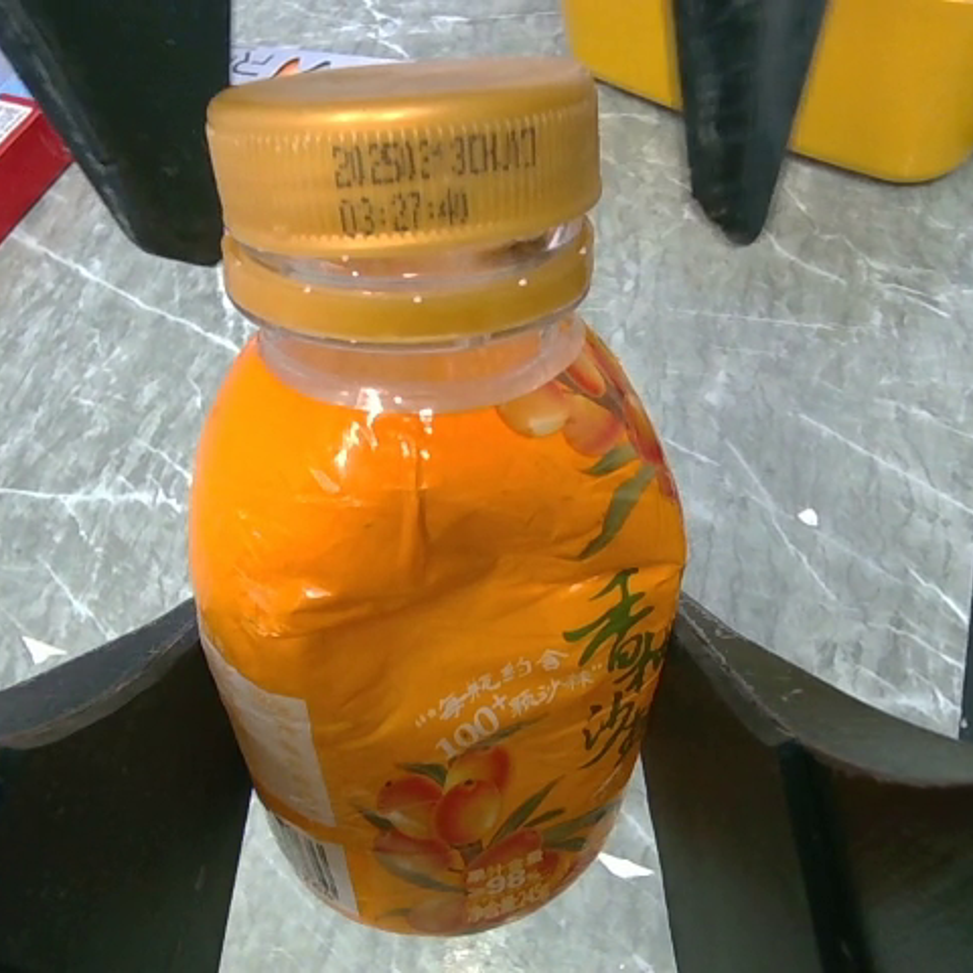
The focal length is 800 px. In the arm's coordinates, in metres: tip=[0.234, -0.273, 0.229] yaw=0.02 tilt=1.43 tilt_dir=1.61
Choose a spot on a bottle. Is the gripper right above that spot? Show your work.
Bottle: at (440, 542)
Going straight down, the gripper lands at: (458, 585)
Gap right in the picture: about 0.012 m (measured in the arm's xy plane; from this camera angle, the point appears left of the landing spot)
Gap up in the picture: about -0.023 m (measured in the arm's xy plane; from this camera angle, the point appears above the landing spot)
Picture right, in the arm's axes = (cos(yaw), sin(yaw)) = (cos(0.02), sin(0.02)) = (1.000, 0.020)
Picture up, in the arm's axes = (-sin(yaw), cos(yaw)) = (-0.020, 1.000)
Move = gap right * picture right + gap up * picture up = 0.012 * (1.000, 0.020) + (-0.023) * (-0.020, 1.000) = (0.012, -0.023) m
Goal = tip + move = (0.234, -0.273) + (0.012, -0.023) = (0.246, -0.296) m
Distance to move = sqrt(0.012^2 + (-0.023)^2) = 0.026 m
Lined up (within 0.02 m)? 0.026 >= 0.02, so no
